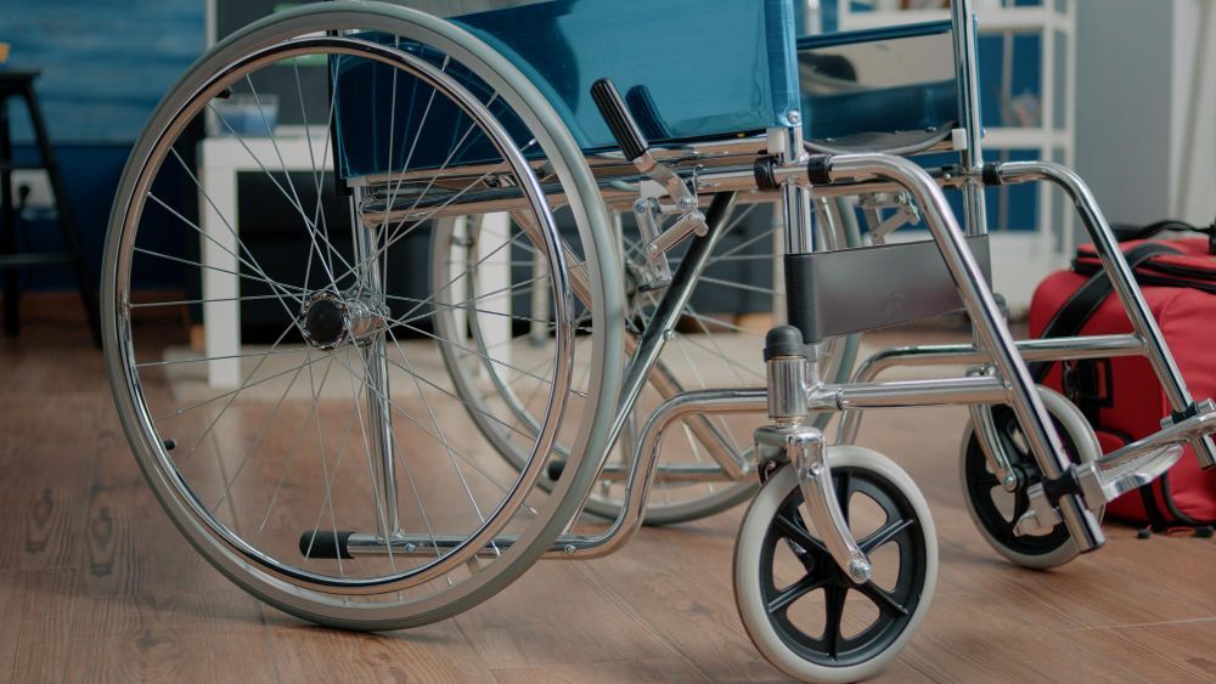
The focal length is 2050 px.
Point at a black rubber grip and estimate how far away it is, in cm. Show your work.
Location: (619, 119)
Endpoints: (597, 80), (640, 156)
Size in pixels = √((640 - 597)² + (156 - 80)²) = 87 px
Physical size ≈ 8.0 cm
Depth = focal length × physical size / size in pixels = 2050 × 8.0 / 87 = 188.5 cm
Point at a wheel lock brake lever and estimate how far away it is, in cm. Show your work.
Location: (649, 204)
Endpoints: (603, 78), (669, 282)
Size in pixels = √((669 - 603)² + (282 - 78)²) = 214 px
Physical size ≈ 19.8 cm
Depth = focal length × physical size / size in pixels = 2050 × 19.8 / 214 = 189.7 cm
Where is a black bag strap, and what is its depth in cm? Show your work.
Location: (1090, 301)
Endpoints: (1030, 365), (1155, 242)
Size in pixels = √((1155 - 1030)² + (365 - 242)²) = 175 px
Physical size ≈ 21.2 cm
Depth = focal length × physical size / size in pixels = 2050 × 21.2 / 175 = 248.3 cm
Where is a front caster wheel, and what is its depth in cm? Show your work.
Location: (1015, 502)
Endpoints: (1008, 558), (1040, 388)
Size in pixels = √((1040 - 1008)² + (558 - 388)²) = 173 px
Physical size ≈ 19.3 cm
Depth = focal length × physical size / size in pixels = 2050 × 19.3 / 173 = 228.7 cm
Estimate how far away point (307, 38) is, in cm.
198.0
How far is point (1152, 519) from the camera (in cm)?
242.9
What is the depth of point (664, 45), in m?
1.921
